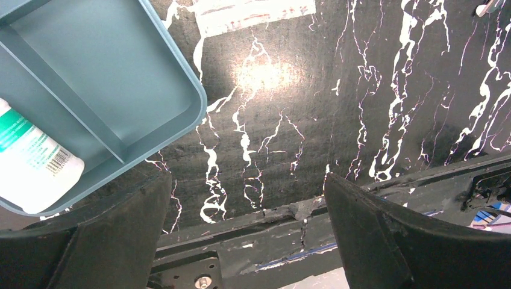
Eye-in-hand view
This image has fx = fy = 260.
If the gripper slid straight sideways into the bottle at pixel (32, 159), which side of the bottle at pixel (32, 159), as the camera sees it, would not take the hit, left or right? Return JSON. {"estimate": "left"}
Pulling the tray at pixel (97, 79) to centre it in the picture: is the leading edge its left or right side? Return JSON. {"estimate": "right"}
A card covers exactly one half of the image, right or left. Which half must it be if the part of the tray at pixel (97, 79) is hidden? Return JSON. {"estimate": "left"}
To move the bottle at pixel (32, 159) to the centre of the picture, should it be slid right or left? Return JSON. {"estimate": "right"}
